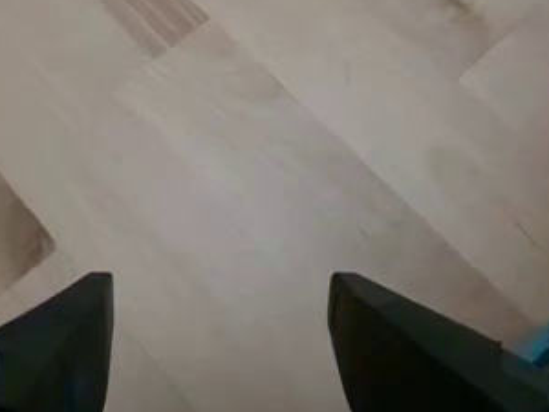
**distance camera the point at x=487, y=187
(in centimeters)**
20.5 cm.

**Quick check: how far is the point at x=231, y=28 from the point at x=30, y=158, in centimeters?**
8.5 cm.

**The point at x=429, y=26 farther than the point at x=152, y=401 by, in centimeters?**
5.4 cm.

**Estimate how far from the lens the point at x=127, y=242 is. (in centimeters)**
18.2 cm.

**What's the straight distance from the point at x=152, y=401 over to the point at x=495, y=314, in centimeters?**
10.6 cm.

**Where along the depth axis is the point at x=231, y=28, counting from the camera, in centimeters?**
21.2 cm.

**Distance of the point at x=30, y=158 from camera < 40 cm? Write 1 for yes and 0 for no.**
1

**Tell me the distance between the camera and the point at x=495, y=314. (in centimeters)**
19.3 cm.

